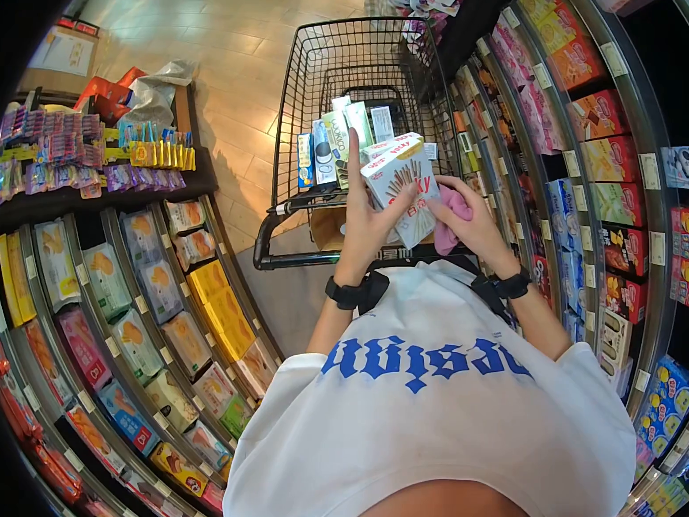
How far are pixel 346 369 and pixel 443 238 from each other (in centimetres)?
24.8

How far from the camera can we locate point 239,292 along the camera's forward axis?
150.4 centimetres

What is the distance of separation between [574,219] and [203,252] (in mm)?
1586

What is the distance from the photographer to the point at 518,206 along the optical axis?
2.702 ft

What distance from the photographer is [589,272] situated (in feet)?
1.610

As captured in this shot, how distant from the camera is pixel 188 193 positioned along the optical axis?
1269 mm

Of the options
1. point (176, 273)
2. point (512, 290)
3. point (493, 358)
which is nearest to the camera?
point (493, 358)

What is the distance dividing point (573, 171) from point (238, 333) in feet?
5.199

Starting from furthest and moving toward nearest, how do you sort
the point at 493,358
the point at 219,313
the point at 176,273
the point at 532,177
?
the point at 219,313, the point at 176,273, the point at 532,177, the point at 493,358

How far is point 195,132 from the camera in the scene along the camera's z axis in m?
1.373

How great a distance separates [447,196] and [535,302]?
0.216 metres

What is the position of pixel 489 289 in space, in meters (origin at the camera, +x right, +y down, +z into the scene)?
(0.231, 0.049, 0.389)

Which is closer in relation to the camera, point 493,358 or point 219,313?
point 493,358

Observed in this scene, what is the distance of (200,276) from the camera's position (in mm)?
1247

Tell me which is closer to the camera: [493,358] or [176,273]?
[493,358]

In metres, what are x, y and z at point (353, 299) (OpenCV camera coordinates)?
(0.012, 0.058, 0.380)

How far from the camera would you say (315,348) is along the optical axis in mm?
385

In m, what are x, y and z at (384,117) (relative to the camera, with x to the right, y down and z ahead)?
(0.091, -0.369, 0.636)

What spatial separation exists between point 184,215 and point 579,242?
1637 millimetres

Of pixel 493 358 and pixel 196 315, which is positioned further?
pixel 196 315

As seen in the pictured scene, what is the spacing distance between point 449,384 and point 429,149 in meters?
0.650

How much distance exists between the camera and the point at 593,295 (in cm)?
48.6

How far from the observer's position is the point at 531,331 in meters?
0.344
